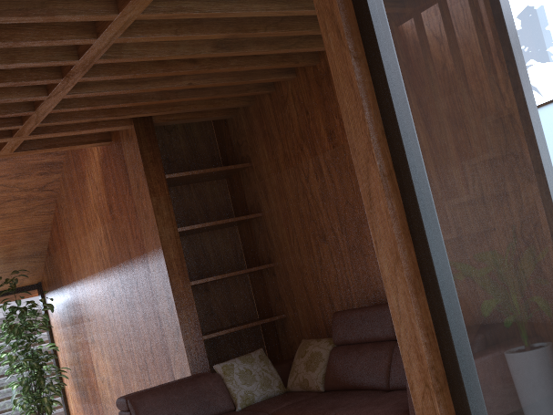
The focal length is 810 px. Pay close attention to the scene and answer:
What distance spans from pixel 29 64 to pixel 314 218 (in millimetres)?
2229

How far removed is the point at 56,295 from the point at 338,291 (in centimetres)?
344

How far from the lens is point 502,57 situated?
6.25 feet

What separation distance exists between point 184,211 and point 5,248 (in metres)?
2.20

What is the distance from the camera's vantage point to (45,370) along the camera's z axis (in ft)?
25.0

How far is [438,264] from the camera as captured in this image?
2.18m

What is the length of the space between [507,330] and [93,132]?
401cm

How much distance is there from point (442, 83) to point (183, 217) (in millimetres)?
4149

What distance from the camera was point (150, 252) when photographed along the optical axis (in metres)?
5.63

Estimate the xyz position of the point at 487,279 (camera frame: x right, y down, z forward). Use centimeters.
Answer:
(54, 18, 205)

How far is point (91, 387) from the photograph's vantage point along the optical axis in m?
7.18

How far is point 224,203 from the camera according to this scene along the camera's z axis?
626 centimetres

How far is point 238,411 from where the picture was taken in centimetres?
490

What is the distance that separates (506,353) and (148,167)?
3.84 metres

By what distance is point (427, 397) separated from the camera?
7.16 ft

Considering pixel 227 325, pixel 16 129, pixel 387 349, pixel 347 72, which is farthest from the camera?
pixel 227 325

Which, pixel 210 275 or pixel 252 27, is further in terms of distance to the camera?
pixel 210 275

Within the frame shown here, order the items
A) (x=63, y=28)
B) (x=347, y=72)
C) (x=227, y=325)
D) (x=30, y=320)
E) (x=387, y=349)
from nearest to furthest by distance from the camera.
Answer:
(x=347, y=72) → (x=63, y=28) → (x=387, y=349) → (x=227, y=325) → (x=30, y=320)

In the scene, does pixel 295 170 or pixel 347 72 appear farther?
pixel 295 170

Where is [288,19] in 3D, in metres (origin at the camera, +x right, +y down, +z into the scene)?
(0.06, -0.99, 4.30)

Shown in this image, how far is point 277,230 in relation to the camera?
228 inches

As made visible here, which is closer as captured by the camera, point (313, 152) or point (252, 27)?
point (252, 27)

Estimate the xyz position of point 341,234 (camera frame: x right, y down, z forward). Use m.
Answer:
(0.41, 0.18, 5.16)
